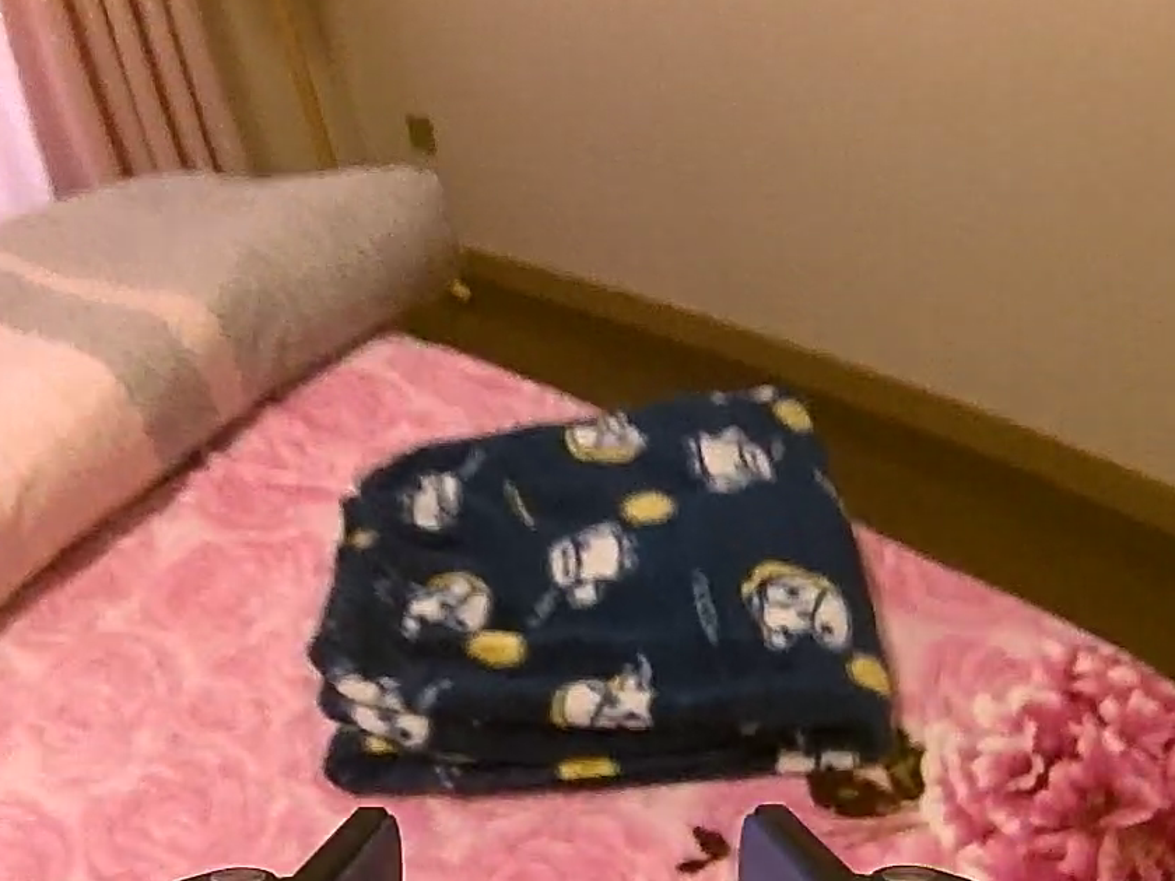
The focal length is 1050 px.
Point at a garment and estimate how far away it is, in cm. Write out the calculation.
Pixel: (628, 597)
Edges: (319, 630), (862, 571)
Size in pixels = sqrt((862 - 319)^2 + (630 - 571)^2) = 546 px
True size ≈ 30.0 cm
Distance from the camera = focal length * true size / size in pixels = 1050 * 30.0 / 546 = 57.7 cm
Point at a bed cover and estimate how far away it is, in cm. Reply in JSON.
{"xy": [130, 730], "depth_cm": 63.2}
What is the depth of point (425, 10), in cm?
172.2
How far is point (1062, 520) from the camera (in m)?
1.39
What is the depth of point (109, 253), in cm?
99.2
